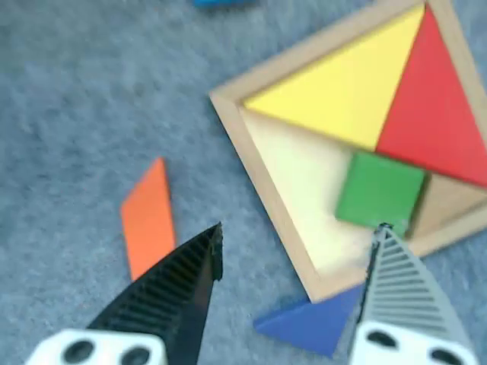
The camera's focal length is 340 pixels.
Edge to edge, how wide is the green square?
37 millimetres
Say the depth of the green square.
177 millimetres
